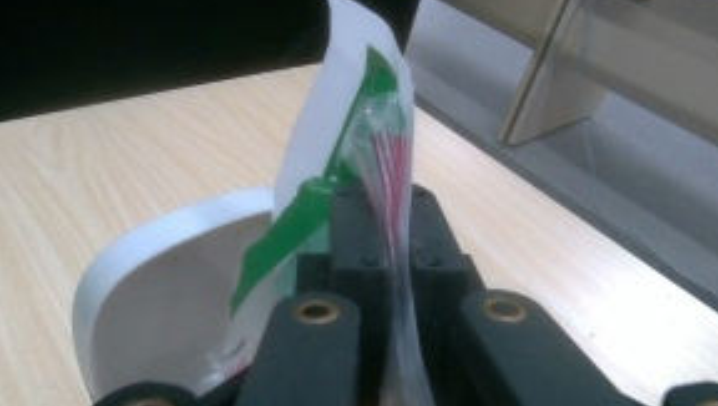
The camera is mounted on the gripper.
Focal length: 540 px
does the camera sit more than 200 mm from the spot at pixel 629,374 yes
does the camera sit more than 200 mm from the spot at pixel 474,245 yes
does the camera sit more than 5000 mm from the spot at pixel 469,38 no
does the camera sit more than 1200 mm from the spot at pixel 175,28 no
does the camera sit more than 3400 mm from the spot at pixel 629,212 no
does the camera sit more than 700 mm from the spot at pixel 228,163 no
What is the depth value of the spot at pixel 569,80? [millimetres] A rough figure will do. approx. 1679 mm
